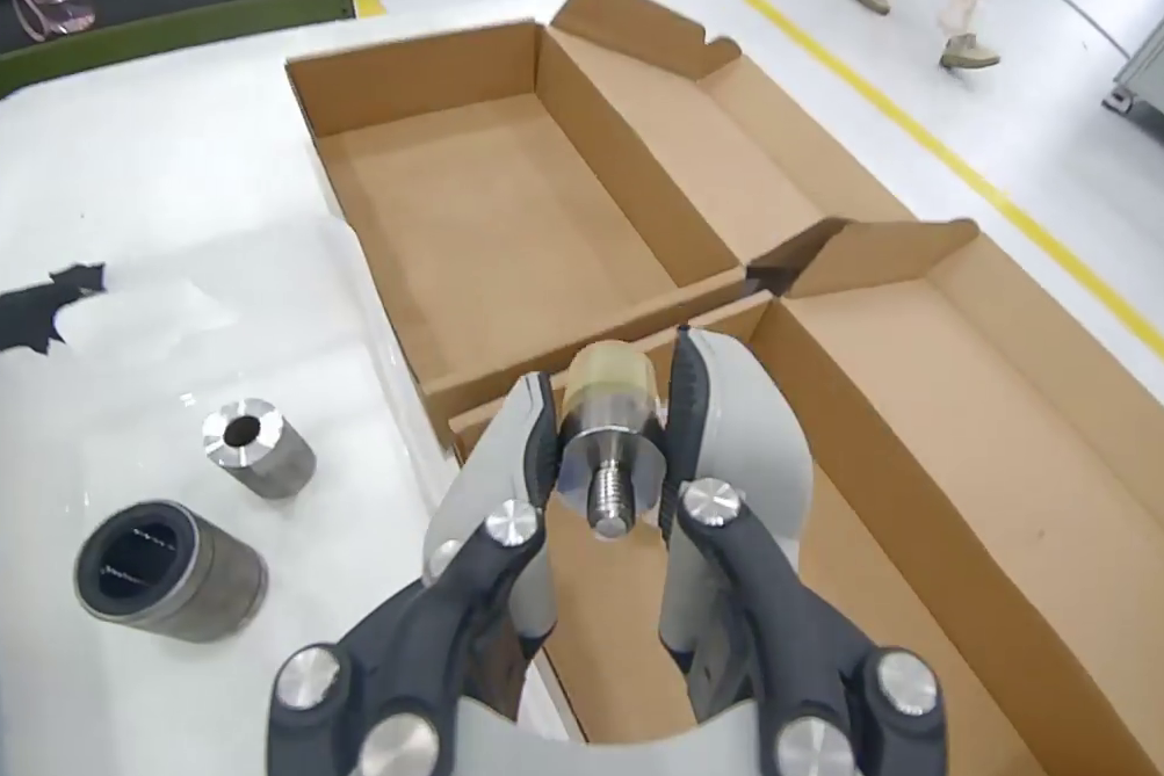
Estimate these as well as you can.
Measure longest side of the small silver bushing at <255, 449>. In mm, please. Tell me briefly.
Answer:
Measured end to end, the small silver bushing at <255, 449> is approximately 61 millimetres.
